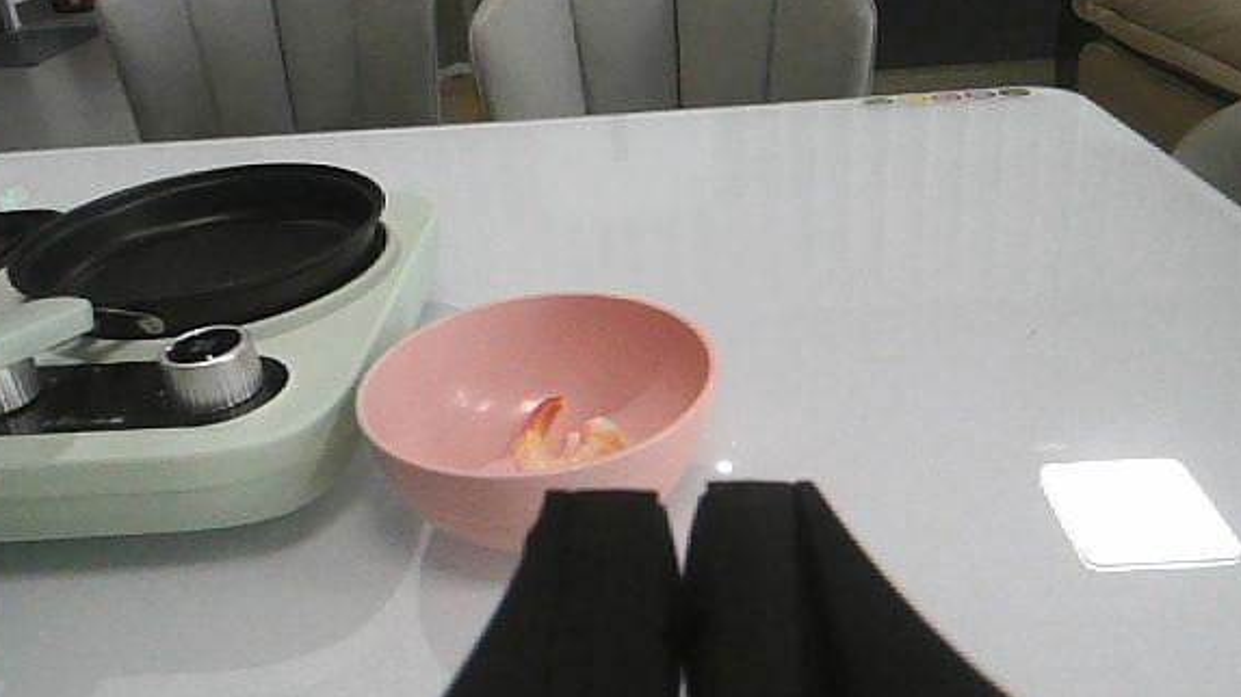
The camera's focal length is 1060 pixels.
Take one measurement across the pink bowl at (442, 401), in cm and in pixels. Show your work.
Real span ≈ 12.7 cm
Edges: (383, 466), (710, 350)
Span in the image = √((710 - 383)² + (466 - 350)²) = 347 px
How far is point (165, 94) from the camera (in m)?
1.620
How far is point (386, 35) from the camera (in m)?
1.680
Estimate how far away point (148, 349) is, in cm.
43.0
